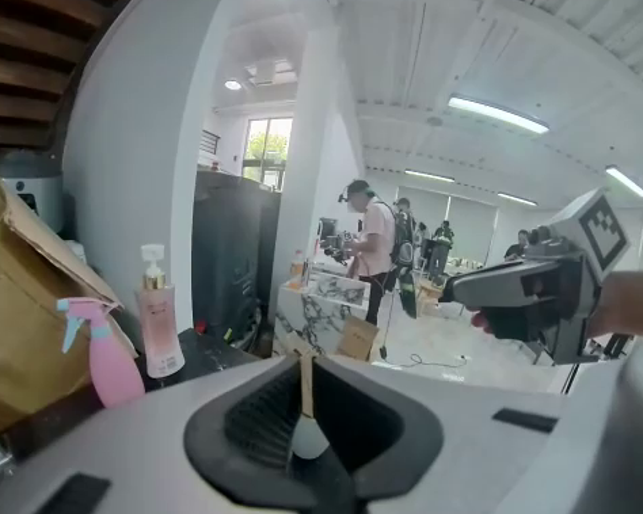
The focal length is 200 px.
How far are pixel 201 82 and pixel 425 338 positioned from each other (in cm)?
316.7

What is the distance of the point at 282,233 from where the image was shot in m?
1.430

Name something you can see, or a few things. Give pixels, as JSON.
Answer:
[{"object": "thin tan toothbrush", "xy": [305, 415]}]

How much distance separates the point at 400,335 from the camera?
98.34 inches

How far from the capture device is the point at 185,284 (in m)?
0.681

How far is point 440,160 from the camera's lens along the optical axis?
159.13 inches

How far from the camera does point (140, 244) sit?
2.098 feet

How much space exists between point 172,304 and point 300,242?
3.657 feet

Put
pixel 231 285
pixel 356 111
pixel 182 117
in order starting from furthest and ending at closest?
pixel 356 111
pixel 231 285
pixel 182 117

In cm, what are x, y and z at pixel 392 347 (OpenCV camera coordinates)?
(84.9, 106.9, 223.7)

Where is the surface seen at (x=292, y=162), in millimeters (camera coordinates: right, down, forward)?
(-196, -659, 1325)

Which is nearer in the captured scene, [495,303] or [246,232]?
[495,303]

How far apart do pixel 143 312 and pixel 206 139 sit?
5519 millimetres

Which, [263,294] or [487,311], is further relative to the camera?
[263,294]

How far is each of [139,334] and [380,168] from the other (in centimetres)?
500.6

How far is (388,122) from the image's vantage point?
10.276 ft

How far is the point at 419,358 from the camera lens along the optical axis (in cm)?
207.8

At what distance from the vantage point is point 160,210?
1.905 feet
